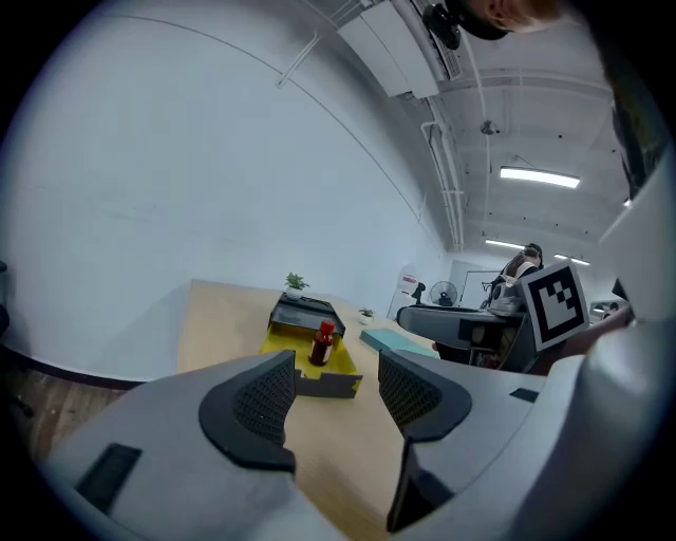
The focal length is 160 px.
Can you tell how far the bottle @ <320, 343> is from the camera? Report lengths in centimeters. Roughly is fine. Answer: Depth: 33 centimeters.
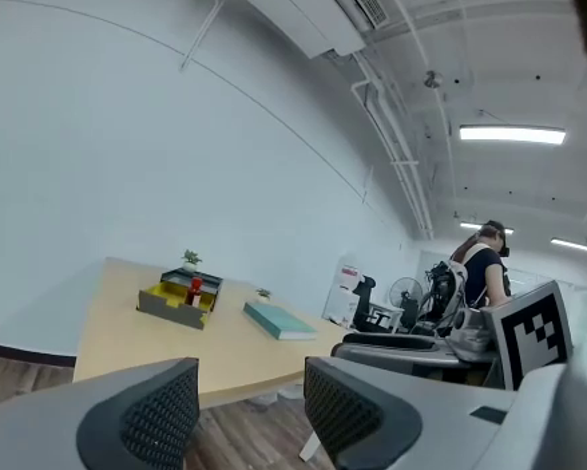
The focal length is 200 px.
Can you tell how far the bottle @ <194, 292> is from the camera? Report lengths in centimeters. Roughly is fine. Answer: Depth: 53 centimeters.
